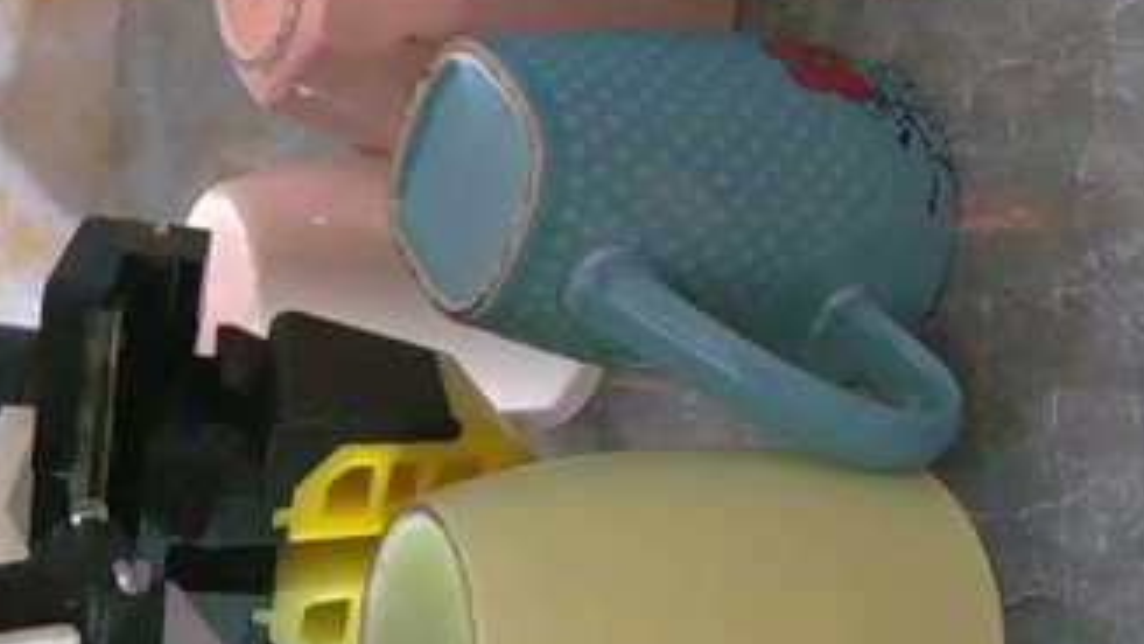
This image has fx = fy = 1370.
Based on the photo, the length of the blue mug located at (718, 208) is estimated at 0.12 m.
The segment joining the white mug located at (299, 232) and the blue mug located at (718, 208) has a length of 0.13 m.
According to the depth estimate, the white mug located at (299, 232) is 0.34 m from the camera.
